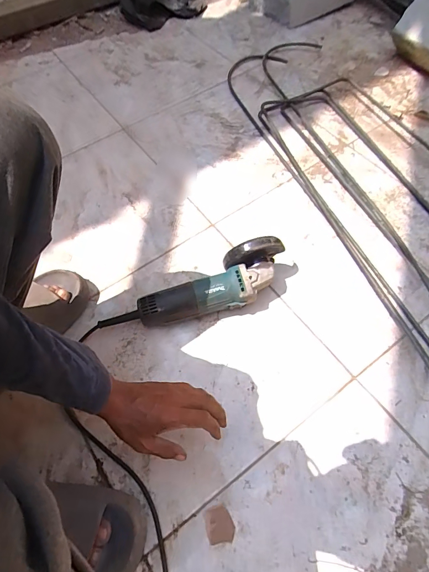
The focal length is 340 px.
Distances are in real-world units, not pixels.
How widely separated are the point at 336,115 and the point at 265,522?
0.894 meters

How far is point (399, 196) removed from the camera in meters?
0.739

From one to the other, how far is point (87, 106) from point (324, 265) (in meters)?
0.785

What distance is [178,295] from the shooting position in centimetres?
58.0

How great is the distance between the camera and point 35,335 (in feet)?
1.173

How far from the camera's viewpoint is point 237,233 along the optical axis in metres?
0.711

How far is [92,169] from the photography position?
2.696 feet

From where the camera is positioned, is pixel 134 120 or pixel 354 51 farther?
pixel 354 51

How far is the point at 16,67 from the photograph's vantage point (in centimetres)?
108.3

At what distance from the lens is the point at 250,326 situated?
0.611 meters

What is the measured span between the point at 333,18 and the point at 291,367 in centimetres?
116.8

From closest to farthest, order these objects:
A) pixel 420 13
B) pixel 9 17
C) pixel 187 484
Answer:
pixel 187 484 < pixel 420 13 < pixel 9 17

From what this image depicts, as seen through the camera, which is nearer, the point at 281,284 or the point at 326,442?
the point at 326,442

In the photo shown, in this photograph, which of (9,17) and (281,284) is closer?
(281,284)

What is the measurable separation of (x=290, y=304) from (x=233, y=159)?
0.399 m

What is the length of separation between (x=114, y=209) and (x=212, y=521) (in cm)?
61.3

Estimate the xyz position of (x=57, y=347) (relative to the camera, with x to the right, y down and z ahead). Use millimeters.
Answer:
(-170, 66, 371)

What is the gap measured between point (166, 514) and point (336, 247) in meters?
0.547

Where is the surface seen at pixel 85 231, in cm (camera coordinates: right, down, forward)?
(-27.6, -11.6, 73.2)

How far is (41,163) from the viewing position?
34.1cm

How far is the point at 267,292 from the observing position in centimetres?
63.6

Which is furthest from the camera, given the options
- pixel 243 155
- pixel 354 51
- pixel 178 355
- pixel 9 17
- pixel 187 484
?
pixel 9 17

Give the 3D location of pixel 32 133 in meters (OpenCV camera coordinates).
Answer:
(-0.174, -0.146, 0.328)
